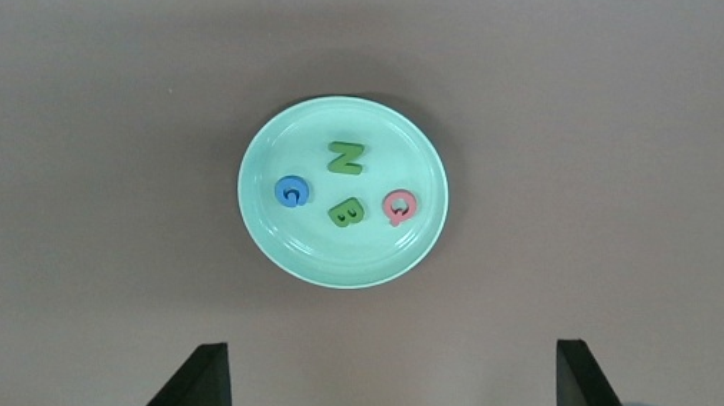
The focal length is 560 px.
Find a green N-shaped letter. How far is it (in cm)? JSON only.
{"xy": [348, 150], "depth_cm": 52.9}
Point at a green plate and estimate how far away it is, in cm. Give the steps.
Location: (342, 182)
Edges: (238, 192), (447, 192)
Size in pixels = 447 - 238 = 209 px
True size ~ 19.8 cm
Depth = focal length * true size / size in pixels = 560 * 19.8 / 209 = 53.1 cm
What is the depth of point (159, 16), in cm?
49.5
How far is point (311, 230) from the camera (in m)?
0.558
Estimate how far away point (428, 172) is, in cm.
53.6
